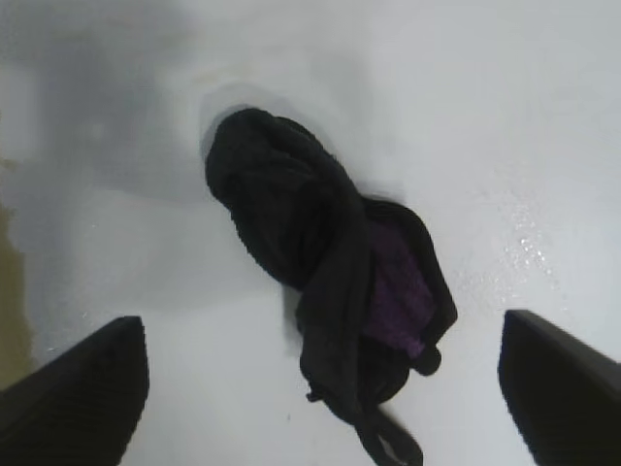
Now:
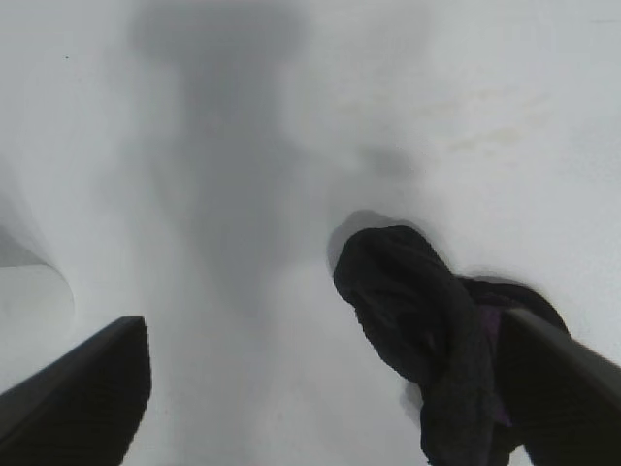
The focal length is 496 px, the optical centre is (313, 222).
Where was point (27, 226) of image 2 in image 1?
out of view
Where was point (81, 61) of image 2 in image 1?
out of view
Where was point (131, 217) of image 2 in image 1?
out of view
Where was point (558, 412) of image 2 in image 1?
on the gripper
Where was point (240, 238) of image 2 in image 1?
out of view
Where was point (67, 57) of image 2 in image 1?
out of view
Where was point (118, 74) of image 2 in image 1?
out of view
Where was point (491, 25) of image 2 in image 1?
out of view
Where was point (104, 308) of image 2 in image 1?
out of view
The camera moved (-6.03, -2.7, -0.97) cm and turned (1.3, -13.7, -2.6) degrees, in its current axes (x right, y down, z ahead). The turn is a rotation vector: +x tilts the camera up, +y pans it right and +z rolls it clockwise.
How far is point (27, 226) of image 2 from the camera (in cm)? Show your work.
In image 1: out of view, so can't triangulate
Depth by eye ≈ 31.2 cm
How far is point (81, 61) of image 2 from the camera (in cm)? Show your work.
In image 1: out of view, so can't triangulate
Depth by eye ≈ 30.1 cm
